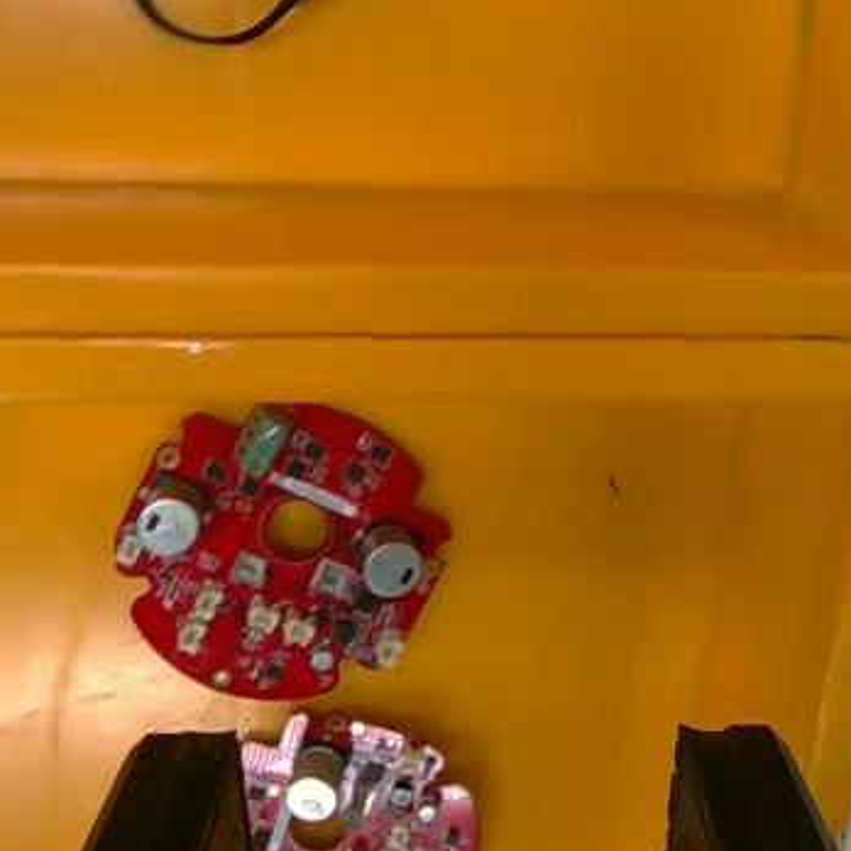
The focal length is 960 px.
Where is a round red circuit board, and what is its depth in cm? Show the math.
Pixel: (218, 593)
Endpoints: (143, 482), (416, 619)
Size in pixels = √((416 − 143)² + (619 − 482)²) = 305 px
Real size ≈ 9.1 cm
Depth = focal length × real size / size in pixels = 960 × 9.1 / 305 = 28.6 cm
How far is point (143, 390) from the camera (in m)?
0.204
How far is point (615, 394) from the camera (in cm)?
21.9
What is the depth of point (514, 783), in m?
0.328
